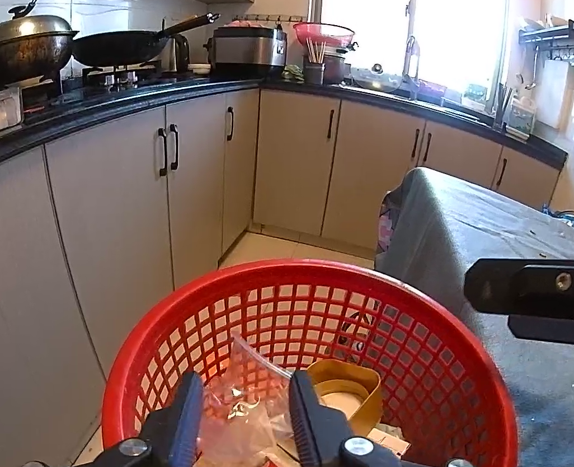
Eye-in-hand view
- delta depth point (315, 2) vs the red basket @ (494, 395)? I need it in m.
- 1.54 m.
- delta depth point (359, 37) vs point (351, 96)? I need it in m.
- 0.38 m.
- delta depth point (364, 78) vs point (48, 206)? I need it in m.
- 1.32 m.
